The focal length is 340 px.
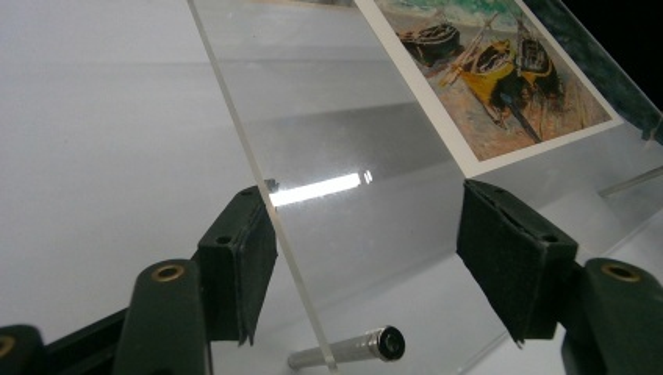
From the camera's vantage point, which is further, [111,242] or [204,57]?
[204,57]

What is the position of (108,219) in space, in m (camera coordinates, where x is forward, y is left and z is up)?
(0.146, 0.096, -0.014)

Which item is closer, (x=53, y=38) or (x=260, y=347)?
(x=260, y=347)

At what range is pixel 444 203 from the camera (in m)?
0.21

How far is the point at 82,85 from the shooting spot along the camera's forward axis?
19.0 centimetres

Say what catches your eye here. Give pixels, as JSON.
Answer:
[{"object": "clear sheet", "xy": [344, 149]}]

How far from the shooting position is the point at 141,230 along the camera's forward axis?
0.482ft

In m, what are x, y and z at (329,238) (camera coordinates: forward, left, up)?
(0.170, 0.001, -0.025)

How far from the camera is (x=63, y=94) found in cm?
18.2

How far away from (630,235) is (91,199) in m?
0.37

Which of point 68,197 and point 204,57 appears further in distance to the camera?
point 204,57

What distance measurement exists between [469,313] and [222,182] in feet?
0.47

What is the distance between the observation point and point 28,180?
14.6 centimetres

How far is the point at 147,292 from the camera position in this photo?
6.0 centimetres

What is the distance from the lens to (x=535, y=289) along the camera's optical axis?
67 mm

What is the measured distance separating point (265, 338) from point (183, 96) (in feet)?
0.51

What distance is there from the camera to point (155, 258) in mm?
141
